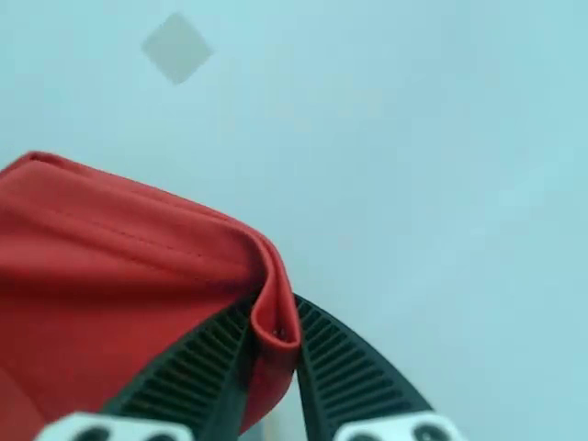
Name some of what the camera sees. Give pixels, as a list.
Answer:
- red shirt (139, 304)

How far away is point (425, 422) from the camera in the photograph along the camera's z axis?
71 mm
